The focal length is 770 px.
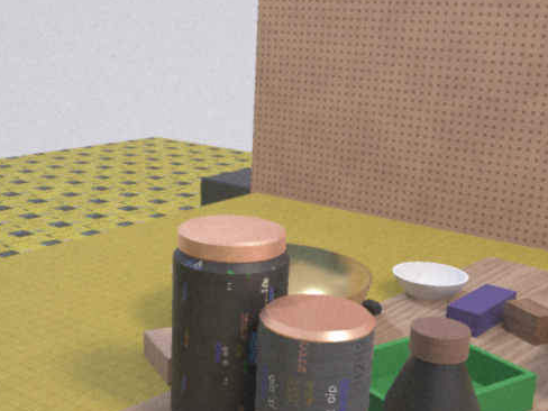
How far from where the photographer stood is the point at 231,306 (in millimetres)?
512

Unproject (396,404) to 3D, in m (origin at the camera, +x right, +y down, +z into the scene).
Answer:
(0.062, 0.101, 0.390)

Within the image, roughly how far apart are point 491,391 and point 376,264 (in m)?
0.40

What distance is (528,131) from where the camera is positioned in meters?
1.06

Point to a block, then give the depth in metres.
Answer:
(530, 321), 0.735 metres

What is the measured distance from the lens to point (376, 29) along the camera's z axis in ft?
3.80

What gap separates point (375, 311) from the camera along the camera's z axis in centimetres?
78.2

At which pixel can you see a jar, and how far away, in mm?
(221, 318), 514 mm

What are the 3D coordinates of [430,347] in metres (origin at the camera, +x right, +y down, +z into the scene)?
(0.077, 0.070, 0.380)

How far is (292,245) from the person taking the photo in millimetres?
829

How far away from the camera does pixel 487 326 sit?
30.03 inches

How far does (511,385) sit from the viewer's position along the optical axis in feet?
1.92

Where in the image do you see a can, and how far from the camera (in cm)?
(312, 391), 46.3 cm

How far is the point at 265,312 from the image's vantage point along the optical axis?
48.6 cm
